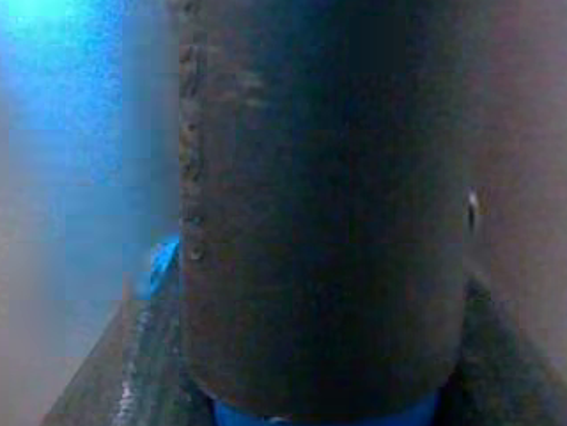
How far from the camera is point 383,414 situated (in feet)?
0.19

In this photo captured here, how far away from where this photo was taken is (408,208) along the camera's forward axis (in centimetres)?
5.3

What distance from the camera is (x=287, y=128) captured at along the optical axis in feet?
0.17

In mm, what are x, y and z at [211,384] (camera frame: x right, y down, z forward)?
(-6, 14, 59)

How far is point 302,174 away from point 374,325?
1.3cm

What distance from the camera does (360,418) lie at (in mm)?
56

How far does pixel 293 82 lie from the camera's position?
5.0 centimetres

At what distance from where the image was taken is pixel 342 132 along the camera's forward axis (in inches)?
1.99

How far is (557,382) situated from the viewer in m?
0.07

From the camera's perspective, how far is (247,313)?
0.180 feet

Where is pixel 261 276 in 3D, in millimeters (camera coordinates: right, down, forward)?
(-2, 5, 54)

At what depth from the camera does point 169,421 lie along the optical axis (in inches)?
2.30

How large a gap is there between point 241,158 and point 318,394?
0.02m

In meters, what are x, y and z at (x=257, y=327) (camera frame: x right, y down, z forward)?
(-0.002, 0.009, 0.055)
